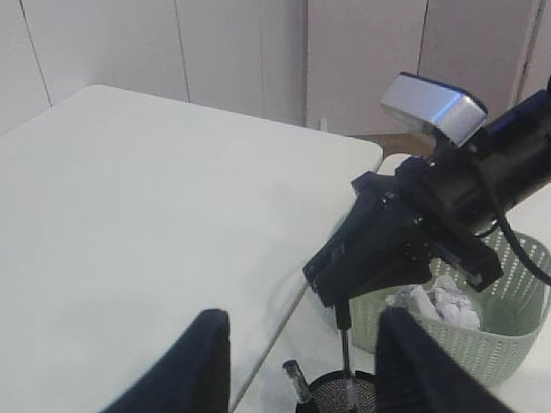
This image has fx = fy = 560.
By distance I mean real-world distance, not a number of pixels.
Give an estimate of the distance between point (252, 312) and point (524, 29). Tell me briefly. It's about 139.8 cm.
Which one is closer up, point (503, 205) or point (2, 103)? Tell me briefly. Closer: point (503, 205)
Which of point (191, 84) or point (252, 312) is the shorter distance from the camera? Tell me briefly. Point (252, 312), it seems.
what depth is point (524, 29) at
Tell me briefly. The depth is 162.6 cm.
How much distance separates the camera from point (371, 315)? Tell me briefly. Depth: 53.0 cm.
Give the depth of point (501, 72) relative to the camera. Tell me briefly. Depth: 174.1 cm.
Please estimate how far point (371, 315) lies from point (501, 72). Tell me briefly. Close to 145.4 cm.
